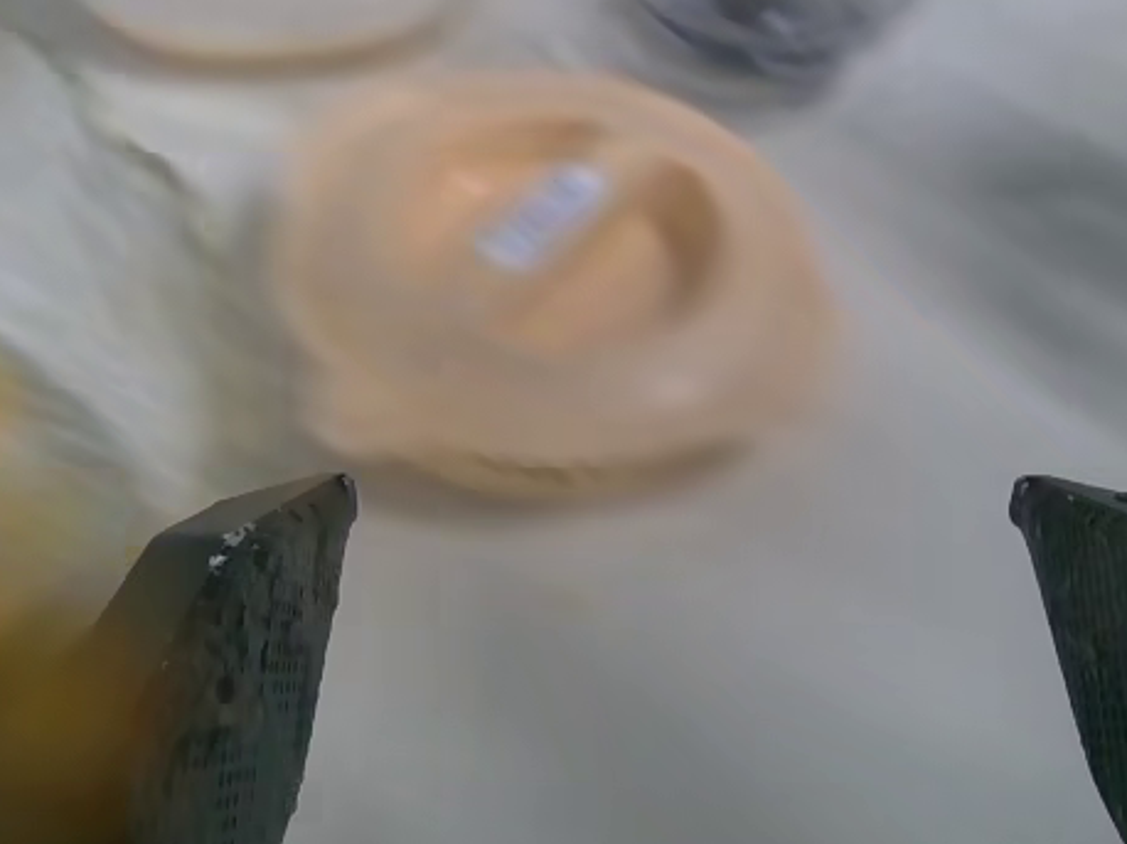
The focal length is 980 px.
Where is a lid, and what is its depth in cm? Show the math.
Position in the image: (540, 266)
Edges: (276, 277), (810, 259)
Span in the image = √((810 − 276)² + (277 − 259)²) = 534 px
Physical span ≈ 12.9 cm
Depth = focal length × physical span / span in the image = 980 × 12.9 / 534 = 23.7 cm
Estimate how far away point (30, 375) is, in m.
0.203
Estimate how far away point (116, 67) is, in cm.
28.8
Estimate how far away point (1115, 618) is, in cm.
8.3
